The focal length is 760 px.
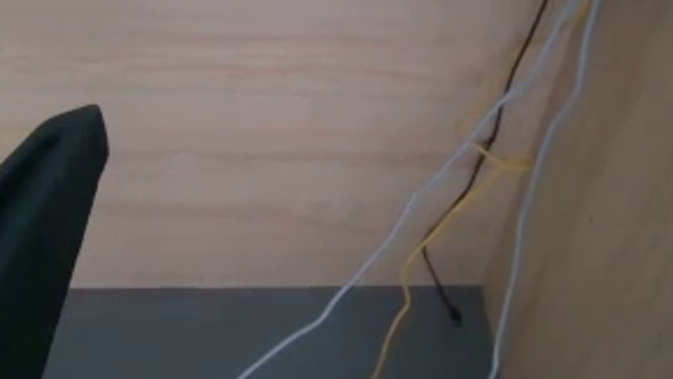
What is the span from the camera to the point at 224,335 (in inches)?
49.61

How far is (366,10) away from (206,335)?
2.008 feet

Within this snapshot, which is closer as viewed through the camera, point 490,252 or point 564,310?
point 564,310

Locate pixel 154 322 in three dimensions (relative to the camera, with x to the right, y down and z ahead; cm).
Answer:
(-29.0, 21.2, 126.9)

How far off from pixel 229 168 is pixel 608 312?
53.1cm

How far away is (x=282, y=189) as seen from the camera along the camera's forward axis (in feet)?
3.735

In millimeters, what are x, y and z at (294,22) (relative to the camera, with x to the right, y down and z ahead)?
(-49, -197, 918)

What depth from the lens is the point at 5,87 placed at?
3.166ft

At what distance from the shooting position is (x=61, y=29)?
0.907 m

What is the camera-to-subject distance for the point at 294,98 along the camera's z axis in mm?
1008

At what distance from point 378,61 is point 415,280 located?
0.480 m

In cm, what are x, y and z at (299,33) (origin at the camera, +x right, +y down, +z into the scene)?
(-4.4, -18.6, 93.3)

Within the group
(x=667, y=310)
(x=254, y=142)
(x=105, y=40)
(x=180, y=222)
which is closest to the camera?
(x=667, y=310)

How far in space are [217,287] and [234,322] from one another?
0.227 feet

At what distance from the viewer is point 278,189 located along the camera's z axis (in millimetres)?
1138

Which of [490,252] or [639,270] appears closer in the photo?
[639,270]

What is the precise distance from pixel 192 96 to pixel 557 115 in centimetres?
46.7

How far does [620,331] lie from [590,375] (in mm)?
100

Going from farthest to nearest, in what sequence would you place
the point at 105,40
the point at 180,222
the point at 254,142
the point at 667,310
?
the point at 180,222 → the point at 254,142 → the point at 105,40 → the point at 667,310

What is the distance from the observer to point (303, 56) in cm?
95.8

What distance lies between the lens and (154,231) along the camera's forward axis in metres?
1.192

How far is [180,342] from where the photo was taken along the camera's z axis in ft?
4.102

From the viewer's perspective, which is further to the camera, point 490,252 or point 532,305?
point 490,252
